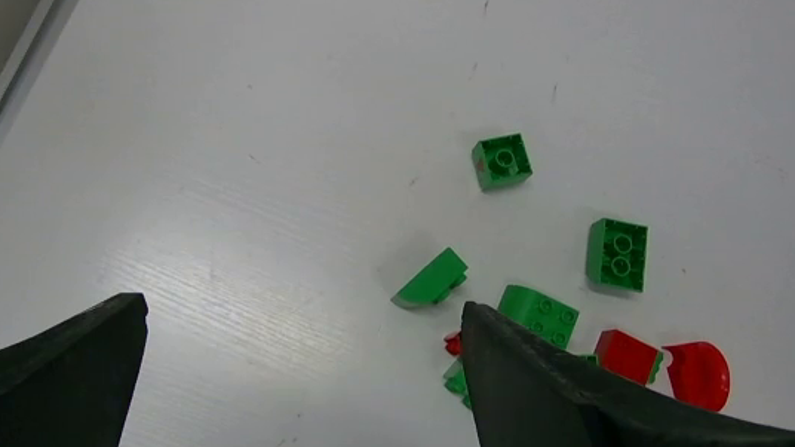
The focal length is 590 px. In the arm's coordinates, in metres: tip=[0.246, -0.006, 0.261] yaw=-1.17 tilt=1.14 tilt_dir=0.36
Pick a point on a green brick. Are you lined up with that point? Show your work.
Green brick: pixel (617, 253)
Going straight down, the gripper lands at: (288, 366)
Offset right in the picture ≈ 0.223 m
Offset up in the picture ≈ 0.076 m
Picture right, in the arm's axes = (cos(yaw), sin(yaw)) = (cos(-1.17), sin(-1.17)) = (0.390, -0.921)
Picture up, in the arm's axes = (-sin(yaw), cos(yaw)) = (0.921, 0.390)
Move = offset right * picture right + offset up * picture up = 0.223 * (0.390, -0.921) + 0.076 * (0.921, 0.390) = (0.157, -0.176) m
New position = tip + move = (0.246, -0.006) + (0.157, -0.176) = (0.403, -0.182) m
Length of the move = sqrt(0.157^2 + (-0.176)^2) = 0.236 m
Lined up (within 0.02 m)? 0.236 >= 0.02, so no
